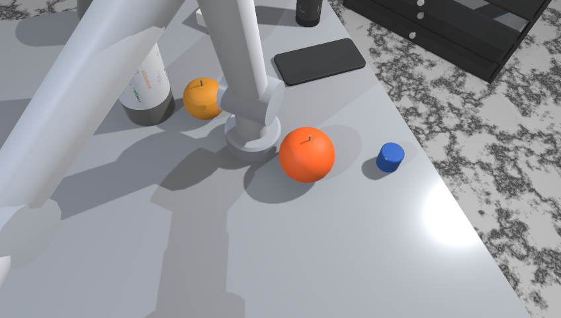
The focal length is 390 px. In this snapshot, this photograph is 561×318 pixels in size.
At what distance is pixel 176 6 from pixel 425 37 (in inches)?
65.78

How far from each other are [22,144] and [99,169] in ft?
0.919

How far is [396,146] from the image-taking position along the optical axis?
1.798 feet

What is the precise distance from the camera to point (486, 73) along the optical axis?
5.380ft

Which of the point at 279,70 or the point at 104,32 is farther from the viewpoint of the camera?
the point at 279,70

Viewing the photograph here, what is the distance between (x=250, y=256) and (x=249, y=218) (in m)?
0.051

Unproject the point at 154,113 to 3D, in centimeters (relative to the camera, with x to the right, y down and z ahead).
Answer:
(-18.6, -6.7, 57.0)

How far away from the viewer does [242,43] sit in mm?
359

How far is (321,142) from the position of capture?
19.79 inches

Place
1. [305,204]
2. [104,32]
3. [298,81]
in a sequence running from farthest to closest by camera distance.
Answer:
[298,81] → [305,204] → [104,32]

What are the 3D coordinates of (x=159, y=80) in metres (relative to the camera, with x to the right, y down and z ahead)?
(-0.167, -0.109, 0.535)

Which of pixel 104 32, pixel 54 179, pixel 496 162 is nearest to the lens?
pixel 104 32

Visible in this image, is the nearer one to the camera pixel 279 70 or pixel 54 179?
pixel 54 179

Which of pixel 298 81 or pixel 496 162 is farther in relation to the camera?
pixel 496 162

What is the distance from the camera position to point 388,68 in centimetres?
169.9

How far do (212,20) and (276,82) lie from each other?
0.504ft

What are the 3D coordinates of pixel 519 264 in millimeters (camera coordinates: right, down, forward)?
(781, 345, 1260)

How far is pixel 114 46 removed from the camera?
26.0 centimetres

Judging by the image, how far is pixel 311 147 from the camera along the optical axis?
497 millimetres

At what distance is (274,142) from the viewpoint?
0.545 m

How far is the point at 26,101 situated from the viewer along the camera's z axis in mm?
607

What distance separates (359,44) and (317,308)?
1523 millimetres

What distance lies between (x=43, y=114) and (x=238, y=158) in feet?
1.014
